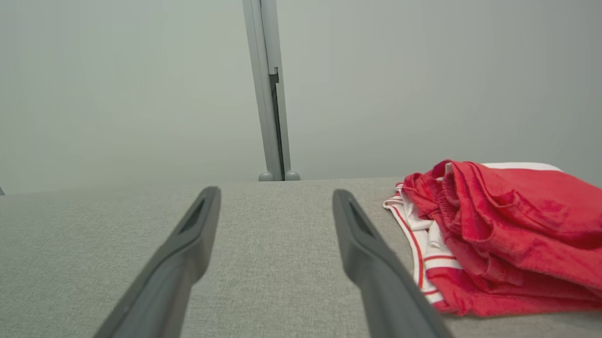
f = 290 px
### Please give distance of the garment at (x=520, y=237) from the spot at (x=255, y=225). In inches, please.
The real-world distance between the garment at (x=520, y=237) and the spot at (x=255, y=225) is approximately 9.7in.

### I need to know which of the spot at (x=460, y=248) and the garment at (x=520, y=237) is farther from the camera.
Looking at the spot at (x=460, y=248) and the garment at (x=520, y=237), the one further back is the spot at (x=460, y=248).

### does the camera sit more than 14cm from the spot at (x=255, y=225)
Yep

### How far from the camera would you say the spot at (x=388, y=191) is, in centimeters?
The spot at (x=388, y=191) is at a depth of 40.5cm.

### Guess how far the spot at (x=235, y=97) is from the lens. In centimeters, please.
The spot at (x=235, y=97) appears at a camera distance of 68.1cm.

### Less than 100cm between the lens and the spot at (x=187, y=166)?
Yep

